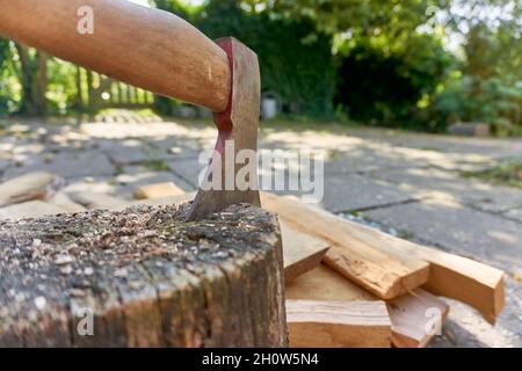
Input: For my lab report, what is the width of the split firewood seen at (389, 259)? Reply in plain English.
Output: roughly 5.5cm
Input: I'd like to know the distance between the axe head seen at (234, 137) and the split firewood seen at (389, 259). Reply in plain English.
Output: It comes to 20.0cm.
Input: At what distance from the camera does the axe head appear? Reply in plain English.
Output: 45.1cm from the camera.
